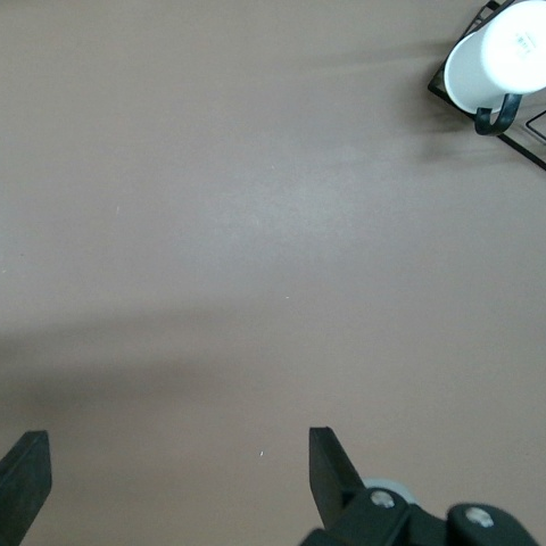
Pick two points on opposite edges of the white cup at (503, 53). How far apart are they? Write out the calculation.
Physical span ~ 9.0 cm
Endpoints: (478, 28), (539, 90)
Span in pixels = sqrt((539 - 478)**2 + (90 - 28)**2) = 87 px
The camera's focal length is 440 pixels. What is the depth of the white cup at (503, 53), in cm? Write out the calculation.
Distance from the camera = focal length * physical span / span in pixels = 440 * 9.0 / 87 = 45.5 cm
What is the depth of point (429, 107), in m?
0.58
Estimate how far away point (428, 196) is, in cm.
58.9
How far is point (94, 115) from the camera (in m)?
0.60
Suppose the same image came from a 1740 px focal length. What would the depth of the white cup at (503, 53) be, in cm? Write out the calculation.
Distance from the camera = focal length * physical span / span in pixels = 1740 * 9.0 / 87 = 180.0 cm
